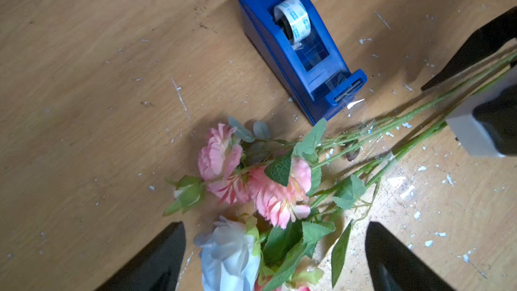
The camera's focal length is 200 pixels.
How far in the gripper's pointing direction does the whitish tape roll lie beyond the fingertips (cm)? Just the number.
14.2

How far in the gripper's pointing direction does the blue dispenser lie beyond the fingertips (cm)? Just the number.
13.3

How far in the gripper's pointing direction does the white rose lie beyond the fingertips (cm)? Just the number.
3.2

Given the wrist camera frame, should the end effector be moved up or down to point directly at the blue dispenser?
up

Is the robot's tool lined up with the white rose, allowing 5 centimetres of error?
Nope

Where does the whitish tape roll sit, left or right, with respect to the gripper?
right

